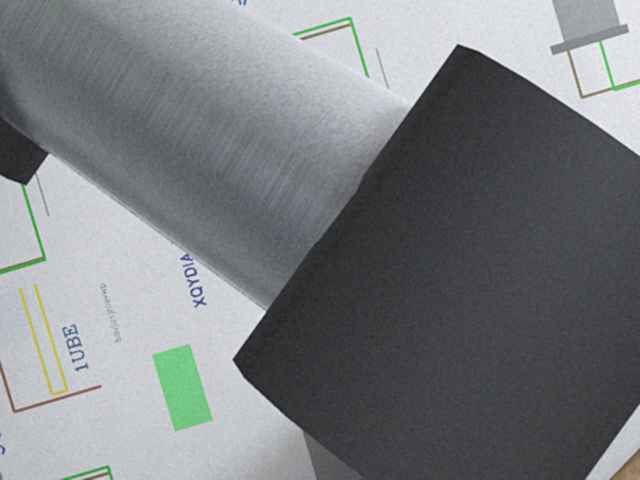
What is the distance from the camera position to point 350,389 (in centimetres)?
54.7

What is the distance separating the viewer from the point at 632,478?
973 mm

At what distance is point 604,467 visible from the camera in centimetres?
99.6

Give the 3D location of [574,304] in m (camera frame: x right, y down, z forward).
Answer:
(0.065, 0.016, 0.542)

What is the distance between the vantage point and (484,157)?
21.58 inches

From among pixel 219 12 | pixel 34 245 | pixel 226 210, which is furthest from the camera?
pixel 34 245

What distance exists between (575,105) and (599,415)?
1.463ft

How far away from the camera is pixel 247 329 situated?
3.260ft

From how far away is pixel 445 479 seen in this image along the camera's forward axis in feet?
1.783

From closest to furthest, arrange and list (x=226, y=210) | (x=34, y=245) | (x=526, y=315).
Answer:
(x=526, y=315) → (x=226, y=210) → (x=34, y=245)

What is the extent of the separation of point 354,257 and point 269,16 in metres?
0.441

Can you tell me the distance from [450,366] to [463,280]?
0.022 metres

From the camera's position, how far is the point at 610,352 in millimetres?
550

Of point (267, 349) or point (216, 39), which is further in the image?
point (216, 39)

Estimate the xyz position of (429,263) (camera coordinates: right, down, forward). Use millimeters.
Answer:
(28, 6, 547)

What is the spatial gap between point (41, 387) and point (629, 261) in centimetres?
50.1

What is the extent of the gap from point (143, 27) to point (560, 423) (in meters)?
0.204

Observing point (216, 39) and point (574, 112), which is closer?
point (574, 112)

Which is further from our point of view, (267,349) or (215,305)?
(215,305)

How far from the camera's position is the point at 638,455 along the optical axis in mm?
978

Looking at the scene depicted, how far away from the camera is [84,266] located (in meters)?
0.992

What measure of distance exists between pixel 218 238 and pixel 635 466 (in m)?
0.404

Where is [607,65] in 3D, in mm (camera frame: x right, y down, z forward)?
(134, -81, 989)
